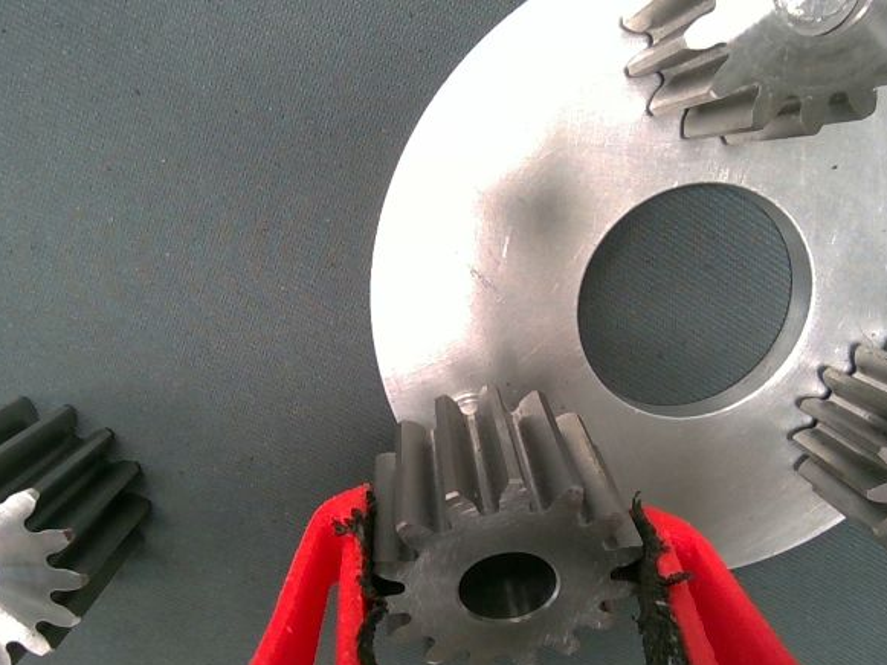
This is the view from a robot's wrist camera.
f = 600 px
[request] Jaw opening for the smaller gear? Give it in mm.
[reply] 38 millimetres
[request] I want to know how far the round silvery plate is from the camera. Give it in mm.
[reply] 126 millimetres
